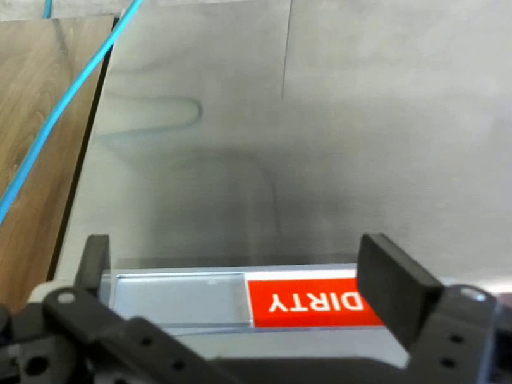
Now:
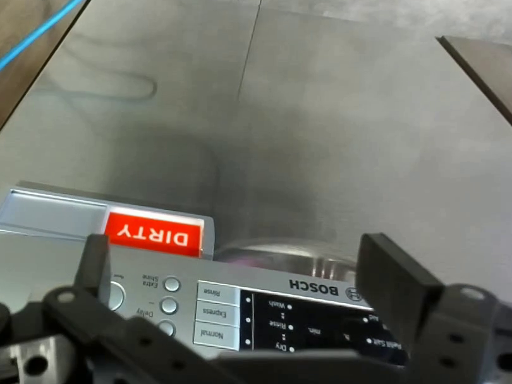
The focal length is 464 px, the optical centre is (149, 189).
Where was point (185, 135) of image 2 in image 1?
[288, 159]
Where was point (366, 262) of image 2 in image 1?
on the gripper
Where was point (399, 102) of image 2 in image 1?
[510, 70]
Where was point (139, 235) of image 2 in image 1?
[297, 306]
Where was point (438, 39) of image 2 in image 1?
out of view
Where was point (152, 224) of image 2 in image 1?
[307, 287]
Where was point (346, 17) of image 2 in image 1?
out of view
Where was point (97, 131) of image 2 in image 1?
[185, 175]
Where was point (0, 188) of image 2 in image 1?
hidden
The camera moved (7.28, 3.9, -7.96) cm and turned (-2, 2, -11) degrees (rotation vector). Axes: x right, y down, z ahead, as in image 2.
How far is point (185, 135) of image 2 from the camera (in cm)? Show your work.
In image 1: (288, 159)
Lens distortion: small
With the camera's turn undone = (288, 159) rotated by (2, -2, 11) degrees = (276, 169)
Parallax in x = 276 - 185 = 91 px
Pixels from centre = 276 - 149 = 127 px
Depth = (focal length * move right - pixels from centre * move ahead) / parallax = (464 * 7.28 - 127 * (-7.96)) / 91 = (3377.92 - (-1010.92)) / 91 = 4388.84 / 91 = 48.2 cm
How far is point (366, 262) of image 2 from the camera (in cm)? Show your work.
In image 1: it moves with the camera, so can't triangulate
Estimated depth ≈ 15.5 cm
